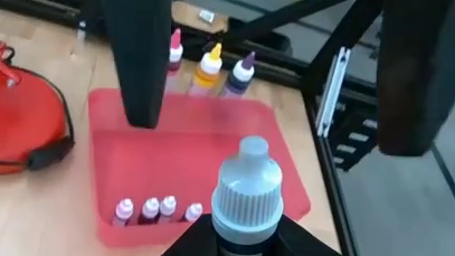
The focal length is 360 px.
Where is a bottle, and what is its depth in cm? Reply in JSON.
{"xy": [237, 82], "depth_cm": 51.4}
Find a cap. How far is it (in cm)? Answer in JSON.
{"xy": [247, 202], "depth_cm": 8.0}
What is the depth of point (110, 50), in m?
0.574
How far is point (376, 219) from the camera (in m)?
1.789
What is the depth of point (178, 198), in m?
0.462
